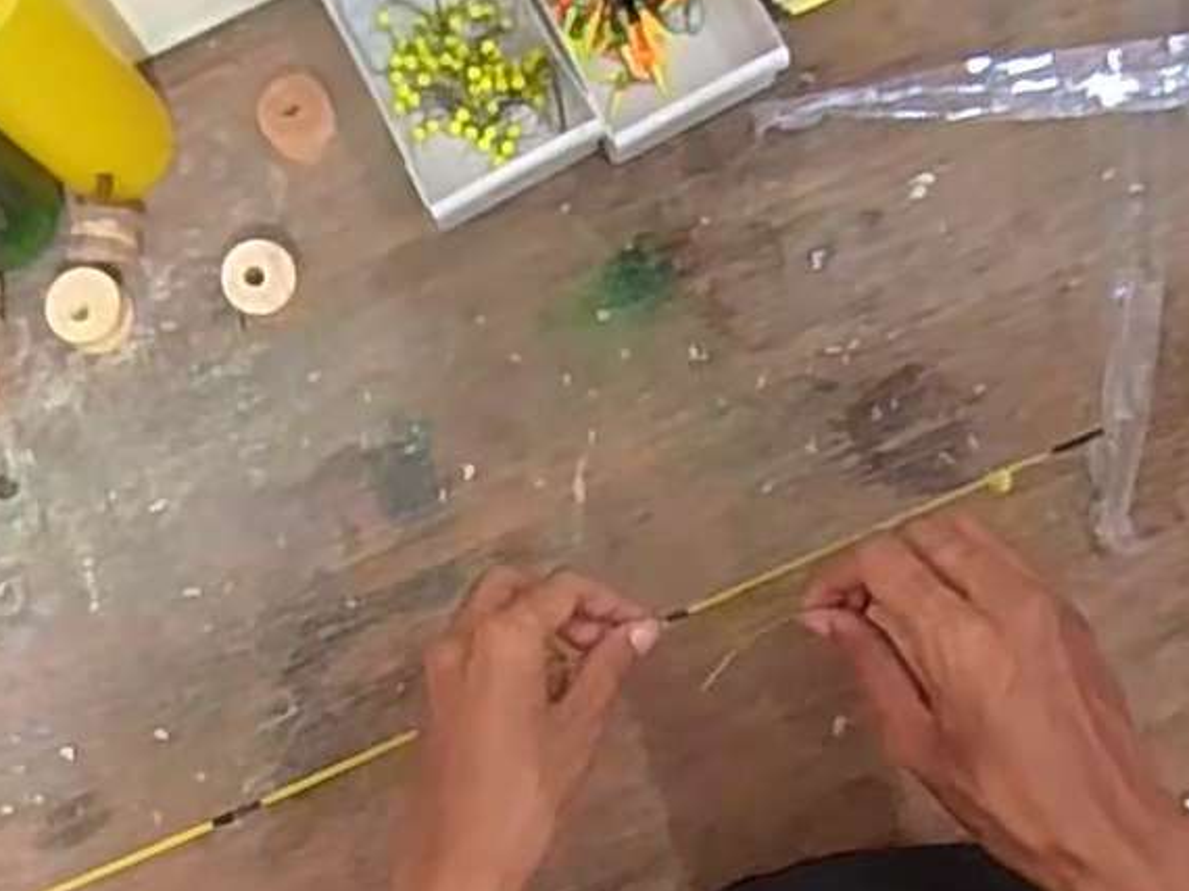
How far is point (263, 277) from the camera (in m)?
0.638
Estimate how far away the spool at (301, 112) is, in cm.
65.5
